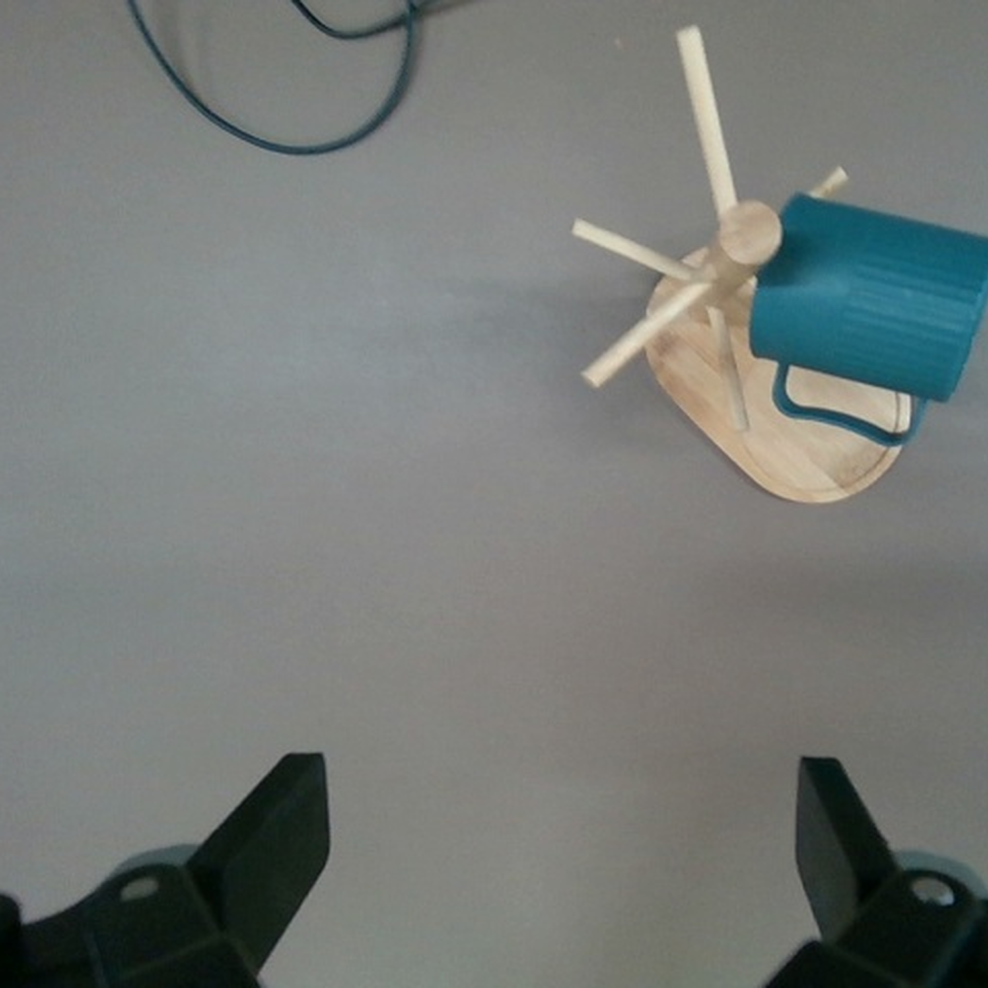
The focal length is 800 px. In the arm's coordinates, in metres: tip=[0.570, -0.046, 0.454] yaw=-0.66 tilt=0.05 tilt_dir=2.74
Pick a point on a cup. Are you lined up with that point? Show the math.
Cup: at (867, 297)
Where the gripper would land: (627, 523)
Offset right in the image ≈ 0.116 m
Offset up in the image ≈ 0.132 m
Image right, in the arm's axes = (cos(yaw), sin(yaw)) = (cos(-0.66), sin(-0.66)) = (0.790, -0.613)
Image up, in the arm's axes = (-sin(yaw), cos(yaw)) = (0.613, 0.790)
Move = offset right × image right + offset up × image up = 0.116 × (0.790, -0.613) + 0.132 × (0.613, 0.790) = (0.173, 0.033) m
Target = tip + move = (0.570, -0.046) + (0.173, 0.033) = (0.743, -0.013) m
Distance to move = √(0.173² + 0.033²) = 0.176 m
Lined up (within 0.02 m)? 0.176 ≥ 0.02, so no
